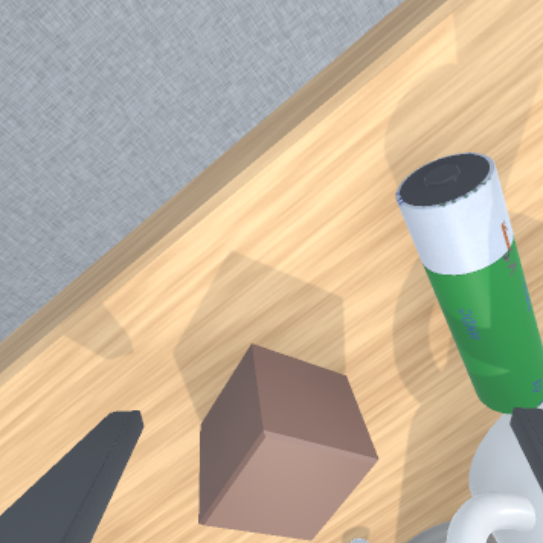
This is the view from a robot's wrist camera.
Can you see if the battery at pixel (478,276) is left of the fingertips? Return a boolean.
false
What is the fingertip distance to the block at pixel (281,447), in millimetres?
14 mm, roughly.
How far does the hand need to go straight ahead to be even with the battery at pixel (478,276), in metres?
0.008 m ahead.
